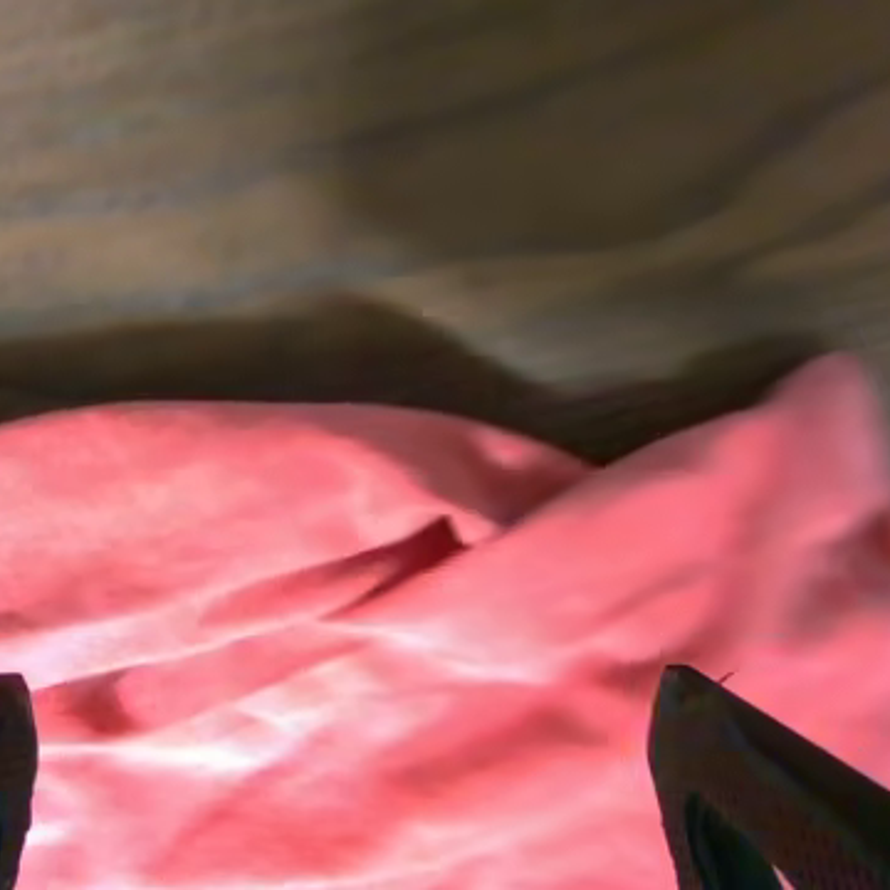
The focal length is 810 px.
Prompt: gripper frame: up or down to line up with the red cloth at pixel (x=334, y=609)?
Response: Down.

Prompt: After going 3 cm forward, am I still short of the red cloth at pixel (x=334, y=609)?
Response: Yes.

